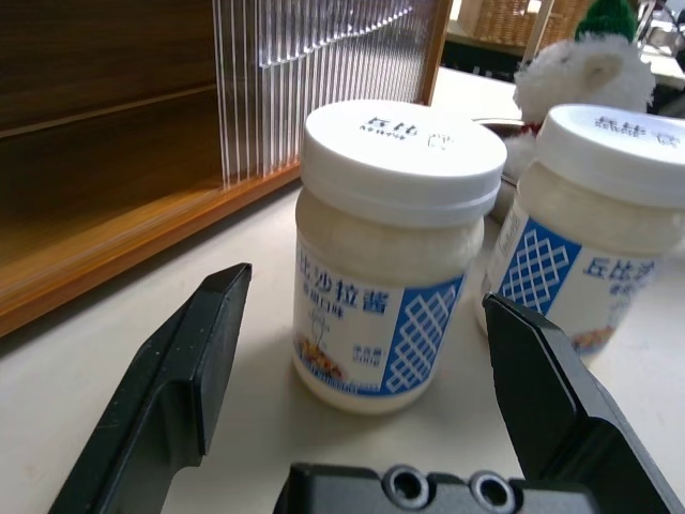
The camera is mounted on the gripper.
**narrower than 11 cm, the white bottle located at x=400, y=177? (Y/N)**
Y

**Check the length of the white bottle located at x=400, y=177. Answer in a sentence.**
The maximum extent of the white bottle located at x=400, y=177 is roughly 11.0 cm.

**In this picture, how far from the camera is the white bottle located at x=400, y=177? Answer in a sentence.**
The camera's distance to the white bottle located at x=400, y=177 comes out to 10.6 cm.

